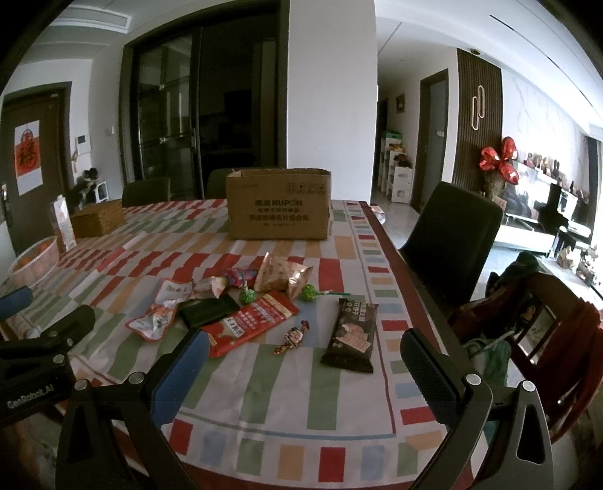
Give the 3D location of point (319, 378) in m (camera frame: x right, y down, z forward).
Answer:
(0.016, 0.135, 0.239)

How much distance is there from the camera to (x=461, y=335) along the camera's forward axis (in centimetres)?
42.3

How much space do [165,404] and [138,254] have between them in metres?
0.569

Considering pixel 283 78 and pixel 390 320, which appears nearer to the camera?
pixel 390 320

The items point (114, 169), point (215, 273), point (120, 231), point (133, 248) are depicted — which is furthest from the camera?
point (114, 169)

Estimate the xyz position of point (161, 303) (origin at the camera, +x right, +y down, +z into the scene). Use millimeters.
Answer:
(-239, 73, 331)

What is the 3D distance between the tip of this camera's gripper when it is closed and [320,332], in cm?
18.6

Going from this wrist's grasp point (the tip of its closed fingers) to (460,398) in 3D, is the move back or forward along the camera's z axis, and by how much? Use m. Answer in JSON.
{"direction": "back", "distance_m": 0.076}

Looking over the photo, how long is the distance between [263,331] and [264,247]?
252mm

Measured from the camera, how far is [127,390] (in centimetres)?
5.1

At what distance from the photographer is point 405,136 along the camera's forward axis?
337.3 centimetres

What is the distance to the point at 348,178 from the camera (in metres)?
1.547

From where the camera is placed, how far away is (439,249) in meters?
0.729

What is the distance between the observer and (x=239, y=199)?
49.0 cm

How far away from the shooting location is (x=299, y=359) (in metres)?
0.264

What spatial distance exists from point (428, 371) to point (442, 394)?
14 mm

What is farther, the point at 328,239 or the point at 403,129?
the point at 403,129

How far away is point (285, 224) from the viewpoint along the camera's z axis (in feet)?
1.713

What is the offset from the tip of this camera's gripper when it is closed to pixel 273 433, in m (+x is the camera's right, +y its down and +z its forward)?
(-0.031, 0.129, 0.047)

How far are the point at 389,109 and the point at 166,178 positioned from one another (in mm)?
4677

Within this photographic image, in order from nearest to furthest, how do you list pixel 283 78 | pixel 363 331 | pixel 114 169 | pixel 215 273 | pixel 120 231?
pixel 363 331 → pixel 215 273 → pixel 120 231 → pixel 283 78 → pixel 114 169

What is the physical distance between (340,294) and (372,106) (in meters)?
1.459

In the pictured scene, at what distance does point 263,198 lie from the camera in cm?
49.0

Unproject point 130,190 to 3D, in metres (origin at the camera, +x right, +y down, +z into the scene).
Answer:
(-0.925, -0.368, 0.934)

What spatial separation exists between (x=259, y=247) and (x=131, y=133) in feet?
6.925

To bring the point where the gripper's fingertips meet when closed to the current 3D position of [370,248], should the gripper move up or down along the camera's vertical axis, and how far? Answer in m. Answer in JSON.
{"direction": "up", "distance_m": 0.061}

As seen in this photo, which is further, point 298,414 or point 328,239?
point 328,239
